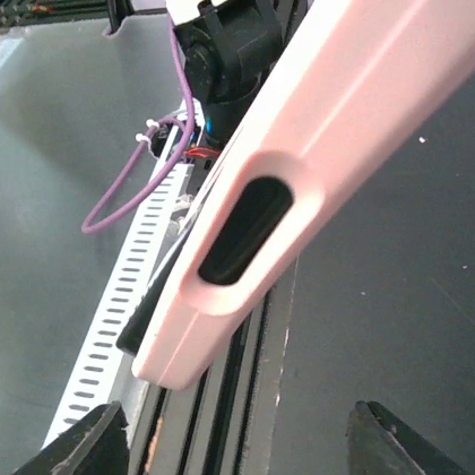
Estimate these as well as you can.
If the end effector should aim straight at the pink case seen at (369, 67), what in-plane move is needed? Give it in mm. A rough figure will do. -> right: 10, then up: 71
